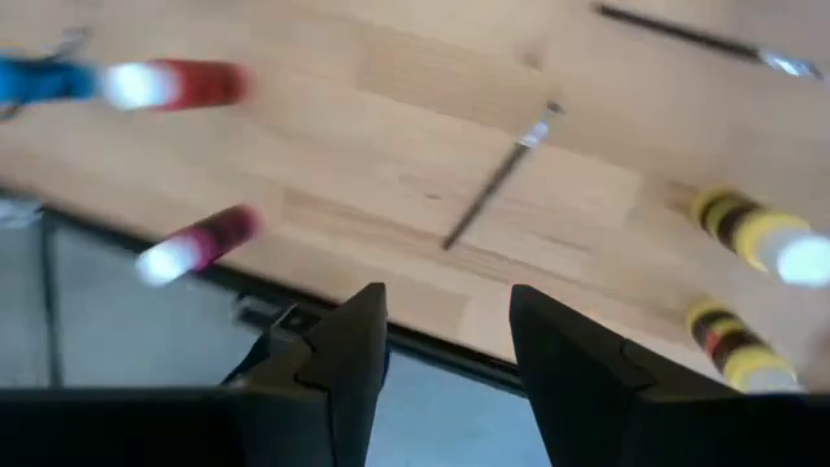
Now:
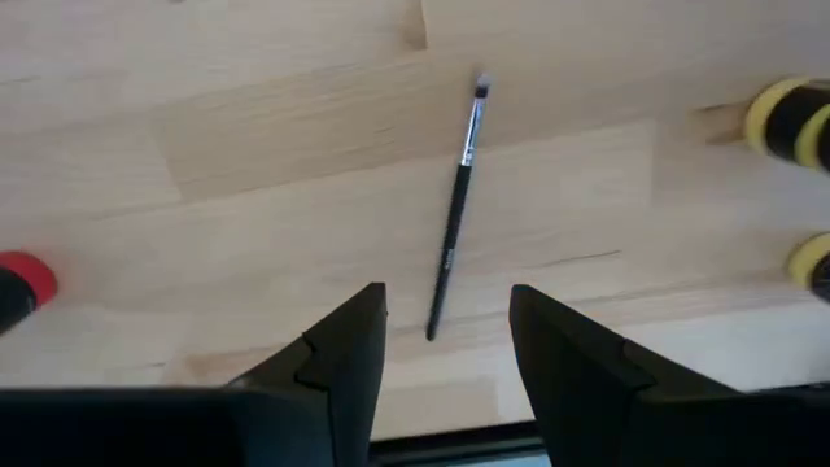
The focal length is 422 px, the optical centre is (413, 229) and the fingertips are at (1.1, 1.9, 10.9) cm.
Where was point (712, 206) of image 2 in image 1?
[655, 247]
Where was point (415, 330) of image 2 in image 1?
[435, 237]
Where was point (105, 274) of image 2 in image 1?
[276, 106]
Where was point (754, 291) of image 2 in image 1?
[658, 320]
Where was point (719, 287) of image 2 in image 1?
[637, 306]
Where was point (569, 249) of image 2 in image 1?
[563, 233]
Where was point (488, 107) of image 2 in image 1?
[558, 120]
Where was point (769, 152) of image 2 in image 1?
[700, 226]
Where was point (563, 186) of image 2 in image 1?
[576, 189]
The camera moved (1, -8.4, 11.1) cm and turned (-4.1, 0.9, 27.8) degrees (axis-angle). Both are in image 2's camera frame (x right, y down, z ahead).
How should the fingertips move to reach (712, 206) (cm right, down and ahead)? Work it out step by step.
In image 1: (655, 247)
Lens distortion: small
Corrected for the turn = (655, 247) rotated by (4.1, -0.9, -27.8) degrees = (622, 104)
Disparity in y = 104 − 206 = -102 px
Pixels from centre = 104 − 229 = -125 px
Depth = (focal length × move down − pixels from centre × move ahead) ÷ disparity = (422 × (-8.4) − (-125) × 11.1) ÷ (-102) = (-3544.8 − (-1387.5)) ÷ (-102) = -2157.3 ÷ (-102) = 21.2 cm
Right of the camera ≈ 15.2 cm
Down from the camera ≈ -1.2 cm
From the fingertips = (right, down, depth) − fingertips = (15.2, -1.2, 21.2) − (1.1, 1.9, 10.9) = (14.1, -3.1, 10.3) cm
Between the fingers? no
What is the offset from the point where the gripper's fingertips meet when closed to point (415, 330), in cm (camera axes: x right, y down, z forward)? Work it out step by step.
In image 1: (435, 237)
Lens distortion: small
Corrected for the turn = (435, 237) rotated by (4.1, -0.9, -27.8) degrees = (423, 198)
Disparity in y = 198 − 330 = -132 px
Pixels from centre = 198 − 229 = -31 px
Depth = (focal length × move down − pixels from centre × move ahead) ÷ disparity = (422 × (-8.4) − (-31) × 11.1) ÷ (-132) = (-3544.8 − (-344.1)) ÷ (-132) = -3200.7 ÷ (-132) = 24.2 cm
Right of the camera = (x − centre x) × depth ÷ focal length = (415 − 413) × 24.2 ÷ 422 = 0.1 cm
Down from the camera = (y − centre y) × depth ÷ focal length = (330 − 229) × 24.2 ÷ 422 = 5.8 cm
From the fingertips = (right, down, depth) − fingertips = (0.1, 5.8, 24.2) − (1.1, 1.9, 10.9) = (-1.0, 3.9, 13.3) cm
Between the fingers? no
